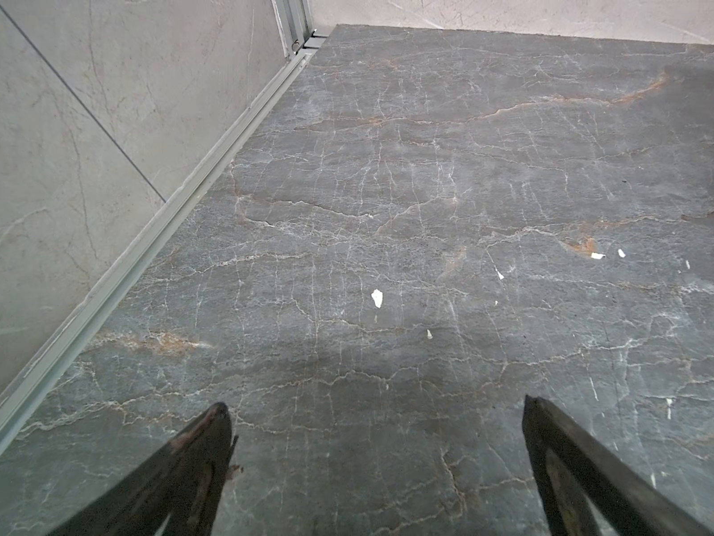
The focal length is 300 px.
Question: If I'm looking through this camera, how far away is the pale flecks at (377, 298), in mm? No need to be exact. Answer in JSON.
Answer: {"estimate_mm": 170}

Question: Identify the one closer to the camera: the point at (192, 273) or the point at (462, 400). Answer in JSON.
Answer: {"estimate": "point at (462, 400)"}

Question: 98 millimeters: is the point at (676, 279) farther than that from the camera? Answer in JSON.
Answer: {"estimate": true}

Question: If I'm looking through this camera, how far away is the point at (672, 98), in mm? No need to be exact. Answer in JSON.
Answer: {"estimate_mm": 223}

